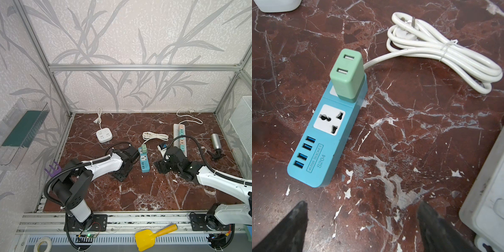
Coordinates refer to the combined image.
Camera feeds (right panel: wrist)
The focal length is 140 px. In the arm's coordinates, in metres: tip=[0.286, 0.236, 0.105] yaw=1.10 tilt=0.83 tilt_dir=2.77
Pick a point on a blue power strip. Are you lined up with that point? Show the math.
Blue power strip: at (321, 148)
Going straight down, the gripper lands at: (366, 196)
Gap right in the picture ≈ -0.053 m
Gap up in the picture ≈ 0.054 m
Picture right, in the arm's axes = (cos(yaw), sin(yaw)) = (cos(1.10), sin(1.10)) = (0.454, 0.891)
Picture up, in the arm's axes = (-sin(yaw), cos(yaw)) = (-0.891, 0.454)
Move = gap right × picture right + gap up × picture up = -0.053 × (0.454, 0.891) + 0.054 × (-0.891, 0.454) = (-0.072, -0.023) m
New position = tip + move = (0.286, 0.236) + (-0.072, -0.023) = (0.214, 0.213) m
Length of the move = √((-0.072)² + (-0.023)²) = 0.076 m
Lined up (within 0.02 m)? 0.076 ≥ 0.02, so no
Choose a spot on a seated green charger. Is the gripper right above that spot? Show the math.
Seated green charger: at (347, 76)
Going straight down, the gripper lands at: (366, 196)
Gap right in the picture ≈ -0.014 m
Gap up in the picture ≈ 0.115 m
Picture right, in the arm's axes = (cos(yaw), sin(yaw)) = (cos(1.10), sin(1.10)) = (0.454, 0.891)
Picture up, in the arm's axes = (-sin(yaw), cos(yaw)) = (-0.891, 0.454)
Move = gap right × picture right + gap up × picture up = -0.014 × (0.454, 0.891) + 0.115 × (-0.891, 0.454) = (-0.109, 0.040) m
New position = tip + move = (0.286, 0.236) + (-0.109, 0.040) = (0.177, 0.276) m
Length of the move = √((-0.109)² + 0.040²) = 0.116 m
Lined up (within 0.02 m)? 0.116 ≥ 0.02, so no
